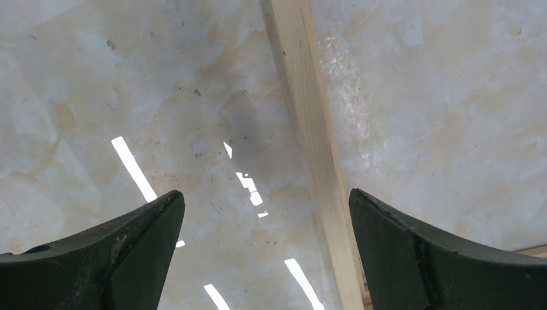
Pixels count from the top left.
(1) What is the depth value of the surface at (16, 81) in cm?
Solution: approximately 17.0cm
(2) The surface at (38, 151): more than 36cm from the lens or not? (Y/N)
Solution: N
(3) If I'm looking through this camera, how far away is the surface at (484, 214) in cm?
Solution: approximately 20.1cm
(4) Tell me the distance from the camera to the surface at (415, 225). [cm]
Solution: approximately 9.5cm
